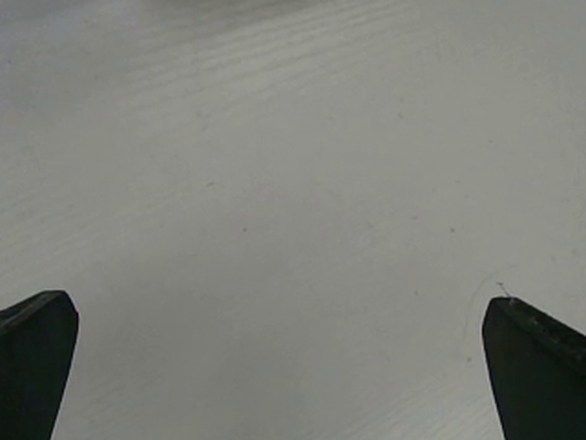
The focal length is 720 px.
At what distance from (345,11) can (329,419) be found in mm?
199

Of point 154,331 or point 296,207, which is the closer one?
point 154,331

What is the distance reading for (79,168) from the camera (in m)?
0.292

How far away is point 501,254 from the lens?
395mm

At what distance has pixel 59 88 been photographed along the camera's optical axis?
28.7cm

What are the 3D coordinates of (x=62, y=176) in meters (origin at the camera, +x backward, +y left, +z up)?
(-0.290, 0.093, 0.018)

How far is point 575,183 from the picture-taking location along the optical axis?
418mm

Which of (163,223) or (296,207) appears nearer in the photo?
(163,223)

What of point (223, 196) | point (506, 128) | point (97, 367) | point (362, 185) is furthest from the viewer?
point (506, 128)

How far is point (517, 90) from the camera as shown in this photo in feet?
1.292

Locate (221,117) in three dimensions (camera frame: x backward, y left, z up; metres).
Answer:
(-0.319, 0.032, 0.045)

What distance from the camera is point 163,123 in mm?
307

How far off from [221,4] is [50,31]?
75mm

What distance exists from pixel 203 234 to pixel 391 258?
0.332 ft

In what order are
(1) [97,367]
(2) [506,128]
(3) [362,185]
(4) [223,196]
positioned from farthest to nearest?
(2) [506,128], (3) [362,185], (4) [223,196], (1) [97,367]

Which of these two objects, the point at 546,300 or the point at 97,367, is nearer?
the point at 97,367

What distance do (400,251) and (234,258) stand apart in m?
0.091

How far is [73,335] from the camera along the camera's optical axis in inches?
5.91

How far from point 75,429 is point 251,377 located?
0.080m

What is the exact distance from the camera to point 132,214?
0.994ft

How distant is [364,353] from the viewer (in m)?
0.359

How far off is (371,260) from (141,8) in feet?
0.526

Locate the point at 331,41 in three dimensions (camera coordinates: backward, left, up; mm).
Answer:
(-341, -18, 85)
